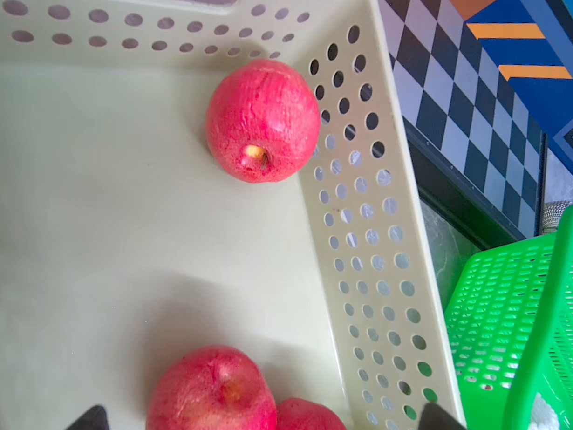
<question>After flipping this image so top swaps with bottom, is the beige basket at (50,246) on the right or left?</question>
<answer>Left.</answer>
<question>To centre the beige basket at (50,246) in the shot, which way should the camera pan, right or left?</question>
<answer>Left.</answer>
